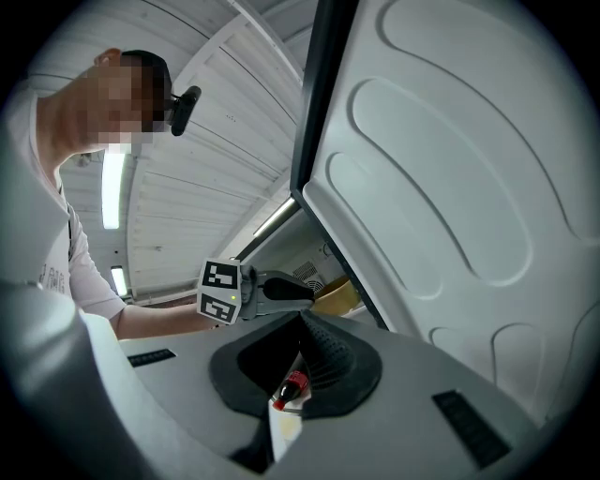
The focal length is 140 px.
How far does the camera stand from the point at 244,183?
204.3cm

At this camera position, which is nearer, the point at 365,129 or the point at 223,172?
the point at 365,129

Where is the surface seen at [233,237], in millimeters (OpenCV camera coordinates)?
(-1424, -47, 2841)

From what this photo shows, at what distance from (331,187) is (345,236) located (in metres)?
0.051

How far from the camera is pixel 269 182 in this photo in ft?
7.643

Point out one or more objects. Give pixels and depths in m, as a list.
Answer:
- container (337,299): 0.239 m

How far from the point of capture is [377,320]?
0.440ft

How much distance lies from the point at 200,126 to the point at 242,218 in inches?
73.54

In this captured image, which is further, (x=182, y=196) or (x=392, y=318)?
(x=182, y=196)

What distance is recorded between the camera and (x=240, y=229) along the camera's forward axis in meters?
2.752

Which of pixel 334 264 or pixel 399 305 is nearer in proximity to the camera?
pixel 399 305

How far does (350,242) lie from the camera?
12.9 centimetres

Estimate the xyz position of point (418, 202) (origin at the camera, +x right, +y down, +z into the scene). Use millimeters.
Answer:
(68, -21, 67)

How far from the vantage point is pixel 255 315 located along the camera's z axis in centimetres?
20.0

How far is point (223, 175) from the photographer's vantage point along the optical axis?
1.711 m

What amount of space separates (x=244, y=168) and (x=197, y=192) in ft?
2.455

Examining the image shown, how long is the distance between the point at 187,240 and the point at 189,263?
1.038m

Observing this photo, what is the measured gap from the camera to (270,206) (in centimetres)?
268.1
